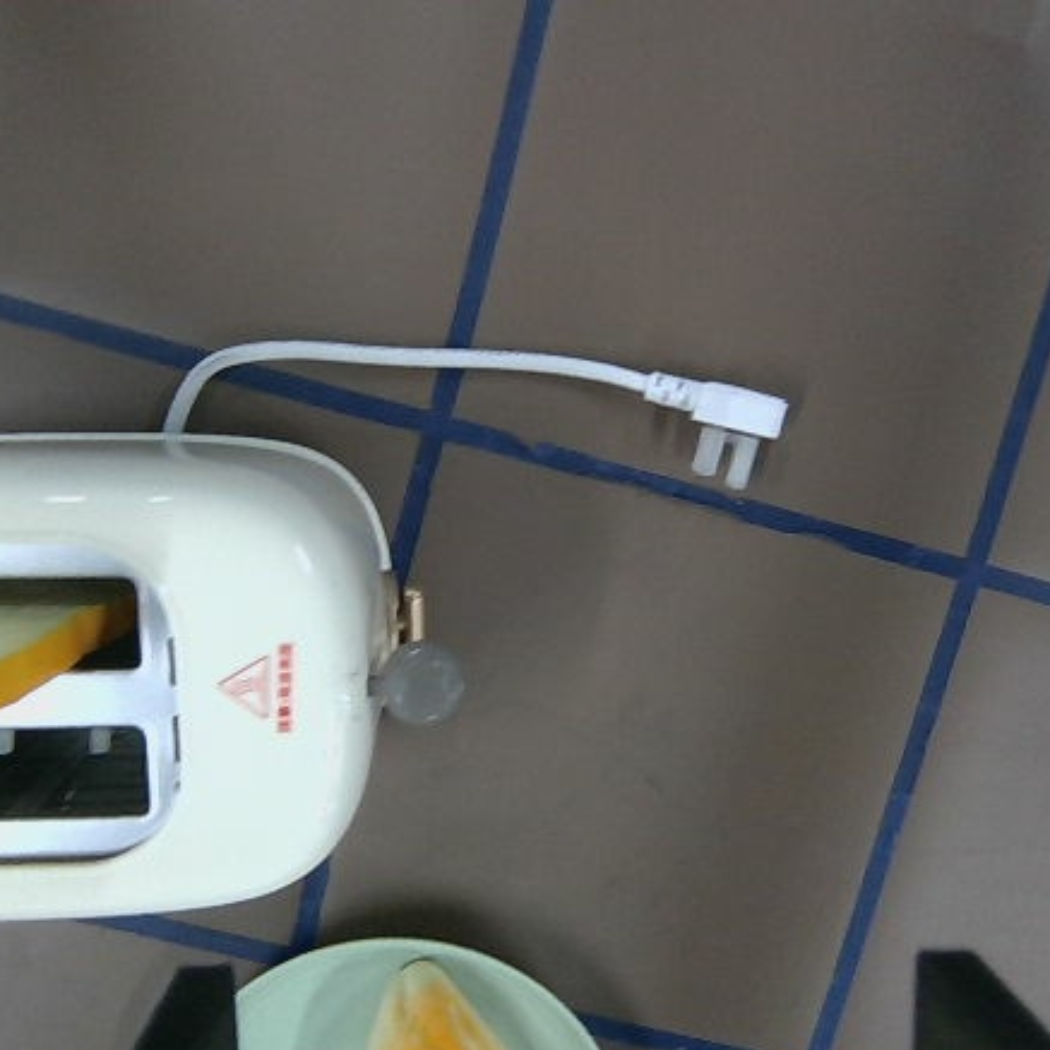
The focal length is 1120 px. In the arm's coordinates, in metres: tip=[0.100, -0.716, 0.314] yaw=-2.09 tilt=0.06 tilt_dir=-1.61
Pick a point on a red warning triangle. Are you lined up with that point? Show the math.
Red warning triangle: pixel (248, 685)
Where the gripper would land: (474, 655)
Error right in the picture ~ -0.067 m
Error up in the picture ~ 0.019 m (measured in the arm's xy plane; from this camera angle, the point appears below the landing spot)
Picture right, in the arm's axes = (cos(yaw), sin(yaw)) = (cos(-2.09), sin(-2.09)) = (-0.496, -0.868)
Picture up, in the arm's axes = (-sin(yaw), cos(yaw)) = (0.868, -0.496)
Move = error right * picture right + error up * picture up = -0.067 * (-0.496, -0.868) + 0.019 * (0.868, -0.496) = (0.050, 0.049) m
Goal = tip + move = (0.100, -0.716) + (0.050, 0.049) = (0.150, -0.667) m
Length of the move = sqrt(0.050**2 + 0.049**2) = 0.070 m
Lined up (within 0.02 m)? 0.070 >= 0.02, so no
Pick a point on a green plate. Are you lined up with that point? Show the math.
Green plate: pixel (306, 1015)
Where the gripper would land: (474, 655)
Error right in the picture ~ -0.075 m
Error up in the picture ~ -0.152 m
Picture right, in the arm's axes = (cos(yaw), sin(yaw)) = (cos(-2.09), sin(-2.09)) = (-0.496, -0.868)
Picture up, in the arm's axes = (-sin(yaw), cos(yaw)) = (0.868, -0.496)
Move = error right * picture right + error up * picture up = -0.075 * (-0.496, -0.868) + (-0.152) * (0.868, -0.496) = (-0.095, 0.140) m
Goal = tip + move = (0.100, -0.716) + (-0.095, 0.140) = (0.005, -0.576) m
Length of the move = sqrt((-0.095)**2 + 0.140**2) = 0.169 m
Lined up (within 0.02 m)? 0.169 >= 0.02, so no
